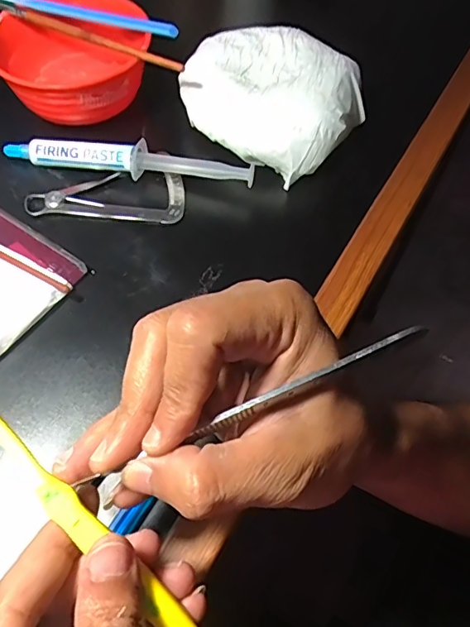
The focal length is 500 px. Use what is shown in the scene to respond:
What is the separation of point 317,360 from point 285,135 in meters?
0.19

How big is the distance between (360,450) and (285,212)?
0.19 meters

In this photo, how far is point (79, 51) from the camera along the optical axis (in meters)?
0.38

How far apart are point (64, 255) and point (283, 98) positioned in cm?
17.3

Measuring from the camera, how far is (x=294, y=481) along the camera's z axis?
175 millimetres

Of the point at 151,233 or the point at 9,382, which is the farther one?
the point at 151,233

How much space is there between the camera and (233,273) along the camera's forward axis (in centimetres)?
30.6

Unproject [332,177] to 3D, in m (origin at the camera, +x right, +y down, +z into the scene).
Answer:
(0.067, -0.094, 0.346)

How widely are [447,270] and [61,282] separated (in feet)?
3.55

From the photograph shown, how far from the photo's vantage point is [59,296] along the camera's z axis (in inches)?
11.27

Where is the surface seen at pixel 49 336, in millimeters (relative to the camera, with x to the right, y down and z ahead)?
(-105, 13, 284)

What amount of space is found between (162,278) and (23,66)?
20.0 cm

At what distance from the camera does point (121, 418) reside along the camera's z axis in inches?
6.96

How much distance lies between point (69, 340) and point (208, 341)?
14.6 cm

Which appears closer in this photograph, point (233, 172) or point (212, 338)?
point (212, 338)

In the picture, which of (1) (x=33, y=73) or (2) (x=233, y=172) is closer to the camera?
(2) (x=233, y=172)

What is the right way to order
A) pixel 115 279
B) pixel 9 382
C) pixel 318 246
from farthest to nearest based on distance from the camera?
pixel 318 246 > pixel 115 279 > pixel 9 382

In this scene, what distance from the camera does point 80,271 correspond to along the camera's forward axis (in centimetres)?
30.2

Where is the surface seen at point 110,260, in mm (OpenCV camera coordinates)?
(-76, -32, 308)

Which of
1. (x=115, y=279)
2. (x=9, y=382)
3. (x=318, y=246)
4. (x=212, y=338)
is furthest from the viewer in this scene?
(x=318, y=246)

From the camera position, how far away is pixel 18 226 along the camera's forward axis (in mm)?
313

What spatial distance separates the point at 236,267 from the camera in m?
0.31

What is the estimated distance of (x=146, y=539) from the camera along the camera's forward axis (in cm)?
18.6
